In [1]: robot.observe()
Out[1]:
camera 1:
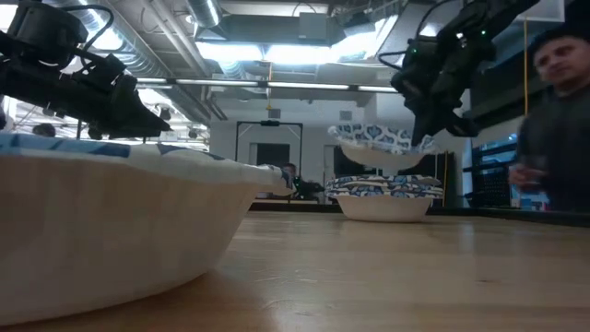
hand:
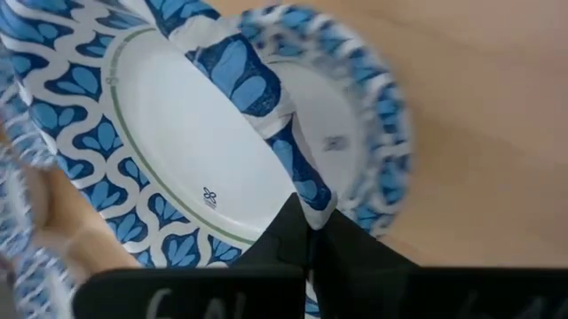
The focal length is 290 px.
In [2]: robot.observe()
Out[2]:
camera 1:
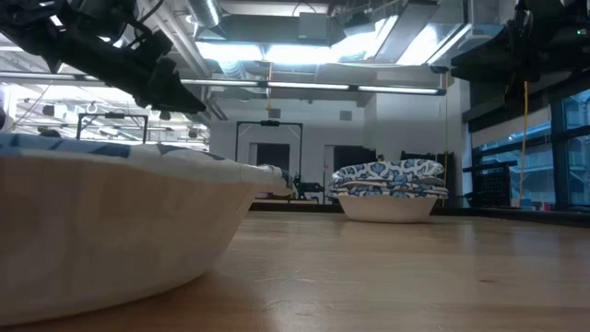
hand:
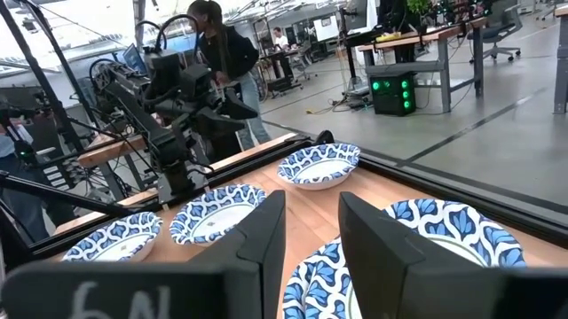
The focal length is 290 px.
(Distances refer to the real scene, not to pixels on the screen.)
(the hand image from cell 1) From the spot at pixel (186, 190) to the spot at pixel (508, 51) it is 0.215m.
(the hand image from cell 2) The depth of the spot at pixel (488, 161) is 1.996m.
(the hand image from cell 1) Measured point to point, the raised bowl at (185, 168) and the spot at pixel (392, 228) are 0.161m apart.
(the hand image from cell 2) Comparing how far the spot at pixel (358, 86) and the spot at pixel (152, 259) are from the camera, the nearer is the spot at pixel (152, 259).
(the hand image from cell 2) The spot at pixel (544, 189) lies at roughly 1.607m from the camera.
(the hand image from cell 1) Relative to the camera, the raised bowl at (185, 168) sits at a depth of 0.162m.
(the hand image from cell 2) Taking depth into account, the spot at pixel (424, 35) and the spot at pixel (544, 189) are 1.883m apart.
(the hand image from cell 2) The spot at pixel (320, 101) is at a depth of 4.520m.
